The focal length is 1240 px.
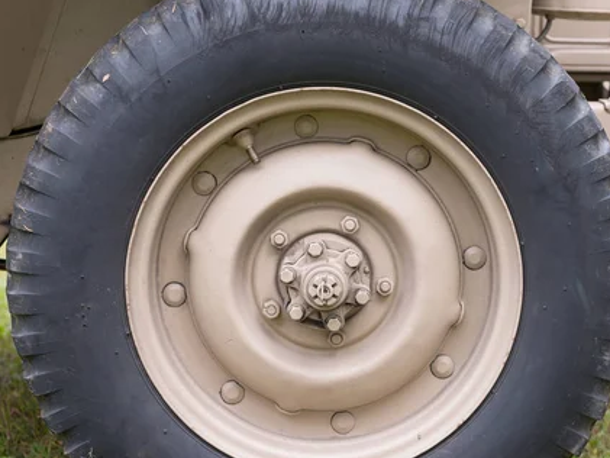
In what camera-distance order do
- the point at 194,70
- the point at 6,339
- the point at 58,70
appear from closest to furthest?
the point at 194,70 → the point at 58,70 → the point at 6,339

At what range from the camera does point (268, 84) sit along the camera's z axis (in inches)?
104

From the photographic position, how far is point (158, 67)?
2.65 m

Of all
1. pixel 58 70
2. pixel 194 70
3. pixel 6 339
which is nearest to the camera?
pixel 194 70

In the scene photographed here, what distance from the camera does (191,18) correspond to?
2.66 metres

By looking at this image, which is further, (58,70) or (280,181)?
(58,70)

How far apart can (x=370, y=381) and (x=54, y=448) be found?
1.30 meters

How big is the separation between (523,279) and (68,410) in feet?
3.36

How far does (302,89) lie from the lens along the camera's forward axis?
8.71 ft

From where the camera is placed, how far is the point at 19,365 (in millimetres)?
4739

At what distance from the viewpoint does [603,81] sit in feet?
15.0

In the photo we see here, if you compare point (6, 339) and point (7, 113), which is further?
point (6, 339)

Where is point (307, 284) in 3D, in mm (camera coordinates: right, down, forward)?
(6, 120, 2665)

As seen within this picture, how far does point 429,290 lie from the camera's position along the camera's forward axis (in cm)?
272

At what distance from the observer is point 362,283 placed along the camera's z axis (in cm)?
272

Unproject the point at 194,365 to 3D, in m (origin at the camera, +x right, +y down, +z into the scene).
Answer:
(-0.25, 0.31, 2.76)

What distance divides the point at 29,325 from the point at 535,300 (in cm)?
108

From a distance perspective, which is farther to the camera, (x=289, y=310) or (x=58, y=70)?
(x=58, y=70)

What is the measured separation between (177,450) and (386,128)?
2.75 feet

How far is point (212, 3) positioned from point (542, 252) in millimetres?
886

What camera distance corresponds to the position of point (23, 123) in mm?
3443

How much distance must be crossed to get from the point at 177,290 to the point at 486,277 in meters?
0.69

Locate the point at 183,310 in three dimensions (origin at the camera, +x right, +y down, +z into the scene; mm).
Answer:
(-272, 183, 2772)
